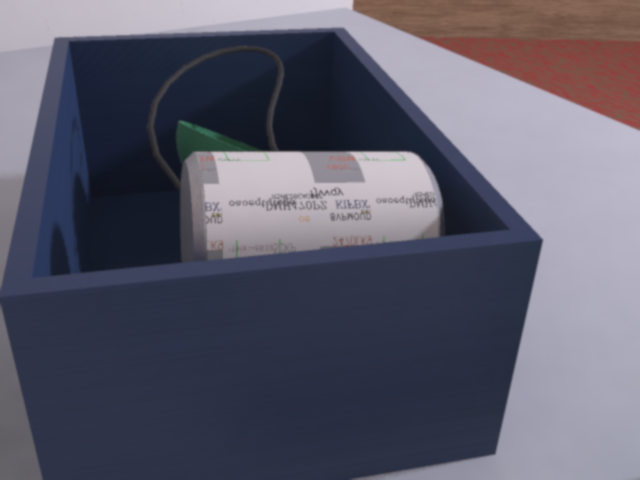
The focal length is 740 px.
Question: I need the actual distance from the spot at pixel [118, 133] to the spot at pixel [309, 468], not the on-screen one. Measure in centimeters. Round it.
Answer: Approx. 30 centimeters.

Question: Does the spot at pixel [118, 133] lie farther from the camera than the spot at pixel [437, 139]?
Answer: Yes.

Question: Between the spot at pixel [437, 139] and the spot at pixel [610, 269], how far is it, in centimeters? Round it.
Answer: Approx. 20 centimeters.

Question: Let me know the depth of the spot at pixel [129, 65]. Measure in centimeters. Round it.
Answer: Approx. 51 centimeters.

